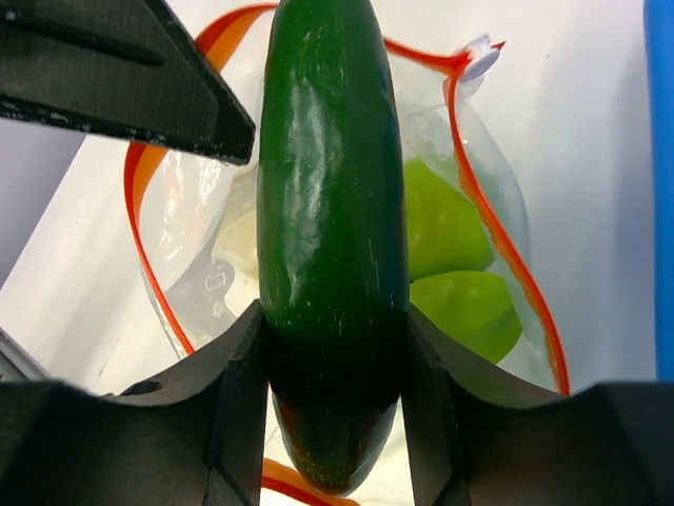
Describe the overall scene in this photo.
A black gripper holds a shiny, dark green, elongated object that looks like a cucumber or pepper. Behind it, an open clear bag with an orange-red edge holds bright green items and sits on a white surface. A blue edge is visible at the right side.

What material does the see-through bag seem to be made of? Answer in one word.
Plastic

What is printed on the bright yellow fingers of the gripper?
The gripper's fingers are black, not bright yellow, and no printing is visible on them.

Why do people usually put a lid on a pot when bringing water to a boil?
A lid traps heat so the water boils faster.

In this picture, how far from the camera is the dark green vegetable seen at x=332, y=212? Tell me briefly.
0.103 metres, roughly.

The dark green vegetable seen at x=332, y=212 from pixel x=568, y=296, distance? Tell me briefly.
Just about 0.238 metres.

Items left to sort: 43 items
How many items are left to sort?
There are 43 items left to sort.

